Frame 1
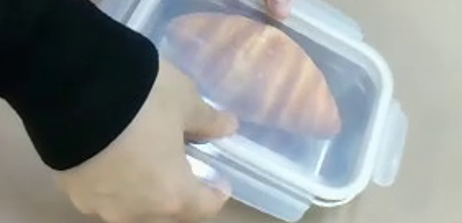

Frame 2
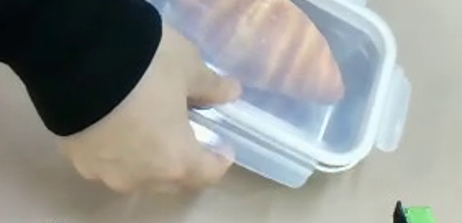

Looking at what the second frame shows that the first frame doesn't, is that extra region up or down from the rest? down
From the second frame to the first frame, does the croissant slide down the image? yes
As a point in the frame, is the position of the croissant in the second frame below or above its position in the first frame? above
